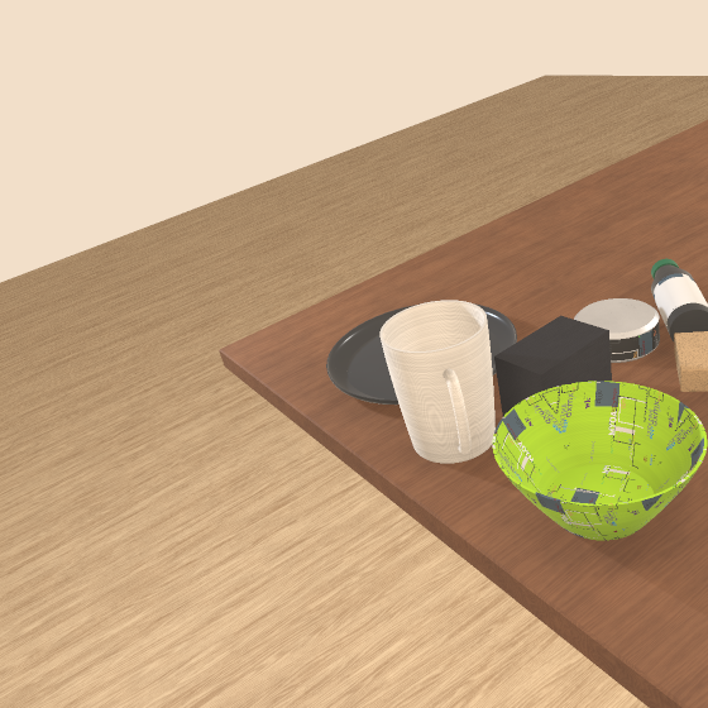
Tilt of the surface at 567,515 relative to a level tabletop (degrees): 62°
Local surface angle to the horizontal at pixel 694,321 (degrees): 90°
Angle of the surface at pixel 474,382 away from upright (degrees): 3°
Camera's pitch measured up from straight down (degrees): 62°
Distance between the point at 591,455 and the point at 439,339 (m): 0.18 meters
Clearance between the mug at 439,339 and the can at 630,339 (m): 0.14 meters
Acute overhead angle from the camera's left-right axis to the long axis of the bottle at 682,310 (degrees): 81°
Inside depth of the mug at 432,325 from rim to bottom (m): 0.12 meters
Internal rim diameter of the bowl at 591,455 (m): 0.15 meters
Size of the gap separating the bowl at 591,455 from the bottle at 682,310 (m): 0.17 meters
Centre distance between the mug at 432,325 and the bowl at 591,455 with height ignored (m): 0.16 meters
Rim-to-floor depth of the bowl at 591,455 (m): 0.06 meters
